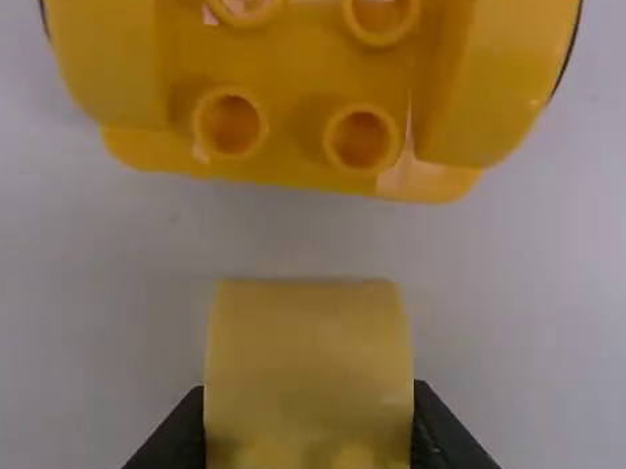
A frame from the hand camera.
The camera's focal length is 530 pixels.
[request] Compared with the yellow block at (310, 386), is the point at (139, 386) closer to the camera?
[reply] no
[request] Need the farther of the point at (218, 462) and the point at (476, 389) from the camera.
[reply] point at (476, 389)
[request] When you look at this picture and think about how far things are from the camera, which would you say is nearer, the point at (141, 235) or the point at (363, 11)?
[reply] point at (363, 11)
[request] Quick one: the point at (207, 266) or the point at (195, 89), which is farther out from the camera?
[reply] point at (207, 266)
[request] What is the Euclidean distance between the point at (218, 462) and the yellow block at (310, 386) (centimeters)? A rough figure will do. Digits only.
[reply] 2
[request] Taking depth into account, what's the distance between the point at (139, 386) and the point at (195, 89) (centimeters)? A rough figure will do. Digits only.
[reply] 6
